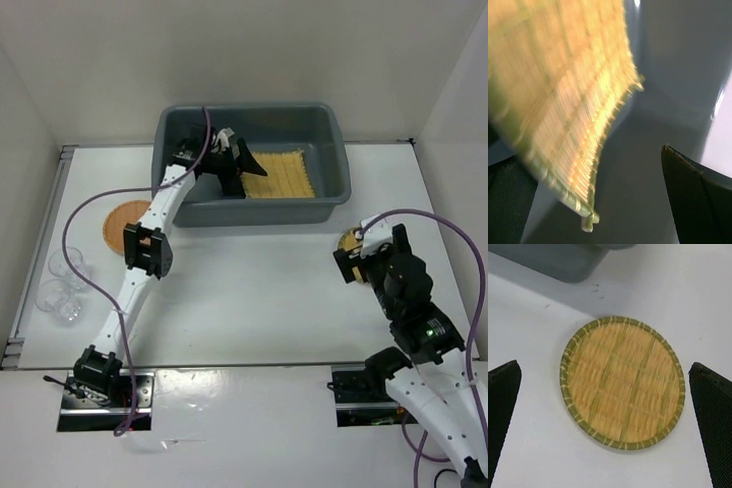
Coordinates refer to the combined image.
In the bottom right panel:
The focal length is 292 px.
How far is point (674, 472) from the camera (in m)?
0.37
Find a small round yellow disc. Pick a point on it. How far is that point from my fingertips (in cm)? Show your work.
Where the fingertips would meet: pixel (604, 368), depth ~ 14.9 cm
Small round yellow disc: pixel (622, 383), depth ~ 38.3 cm
Forward = object depth - fingertip depth = 38.3 - 14.9 = 23.4 cm
Right of the fingertips ~ 1.5 cm
Down from the fingertips ~ 5.0 cm
Total distance = sqrt(forward**2 + right**2 + down**2) = sqrt(23.4**2 + 1.5**2 + 5.0**2) = 24.0 cm
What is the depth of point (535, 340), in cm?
37.0
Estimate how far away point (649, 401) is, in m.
0.39
